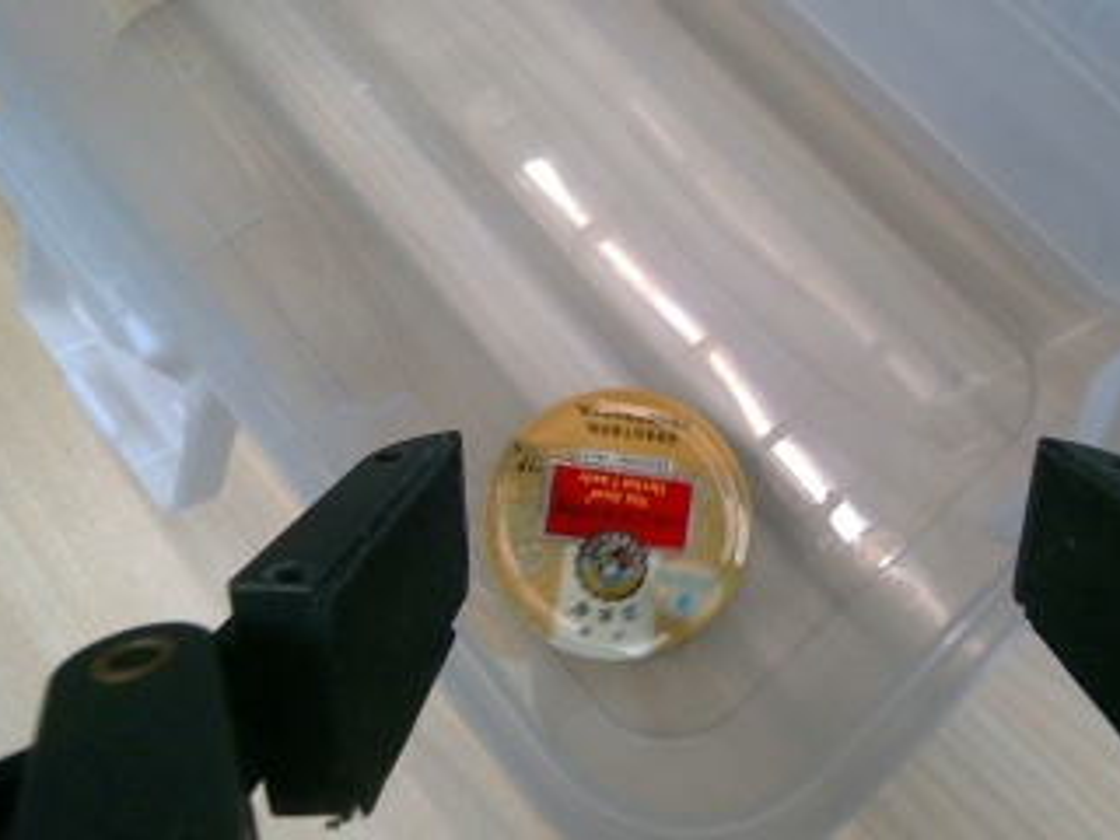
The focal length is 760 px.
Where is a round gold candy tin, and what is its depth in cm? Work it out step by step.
Pixel: (621, 498)
Endpoints: (619, 390), (619, 659)
Size in pixels = 659 - 390 = 269 px
Real size: about 7.0 cm
Depth = focal length * real size / size in pixels = 760 * 7.0 / 269 = 19.8 cm
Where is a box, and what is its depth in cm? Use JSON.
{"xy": [939, 229], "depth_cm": 26.1}
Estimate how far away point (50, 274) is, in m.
0.174
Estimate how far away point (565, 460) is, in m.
0.202
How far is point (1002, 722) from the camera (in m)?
0.217
